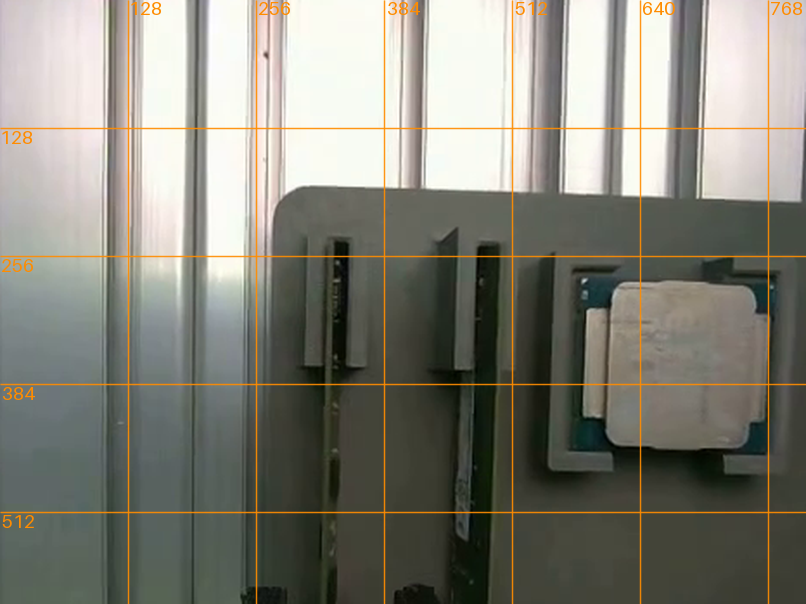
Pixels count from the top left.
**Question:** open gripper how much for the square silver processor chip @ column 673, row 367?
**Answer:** 4.2cm

